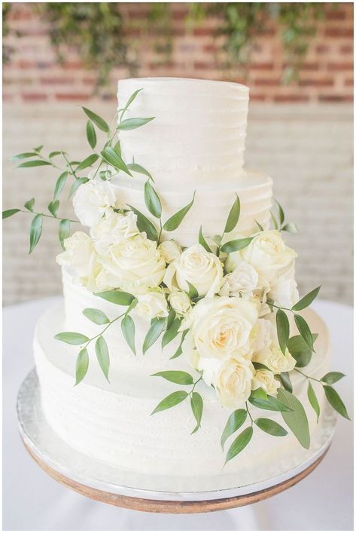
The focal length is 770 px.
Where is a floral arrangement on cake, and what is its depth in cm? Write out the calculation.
Pixel: (187, 292)
Edges: (39, 147), (346, 415)
Apparent size = sqrt((346 - 39)^2 + (415 - 147)^2) = 408 px
Real size: about 45.6 cm
Depth = focal length * real size / apparent size = 770 * 45.6 / 408 = 86.1 cm
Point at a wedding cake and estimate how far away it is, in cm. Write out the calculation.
Pixel: (181, 301)
Edges: (157, 78), (199, 488)
Apparent size = sqrt((199 - 157)^2 + (488 - 78)^2) = 412 px
Real size: about 47.8 cm
Depth = focal length * real size / apparent size = 770 * 47.8 / 412 = 89.3 cm
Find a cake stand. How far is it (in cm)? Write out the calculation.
Pixel: (141, 491)
Edges: (26, 448), (308, 473)
Apparent size = sqrt((308 - 26)^2 + (473 - 448)^2) = 283 px
Real size: about 33.4 cm
Depth = focal length * real size / apparent size = 770 * 33.4 / 283 = 90.9 cm
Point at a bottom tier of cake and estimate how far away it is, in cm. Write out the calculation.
Pixel: (165, 431)
Edges: (41, 393), (318, 445)
Apparent size = sqrt((318 - 41)^2 + (445 - 393)^2) = 282 px
Real size: about 33.5 cm
Depth = focal length * real size / apparent size = 770 * 33.5 / 282 = 91.5 cm
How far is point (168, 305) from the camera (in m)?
0.870
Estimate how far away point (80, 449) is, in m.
0.955
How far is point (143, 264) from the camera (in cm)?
84.1
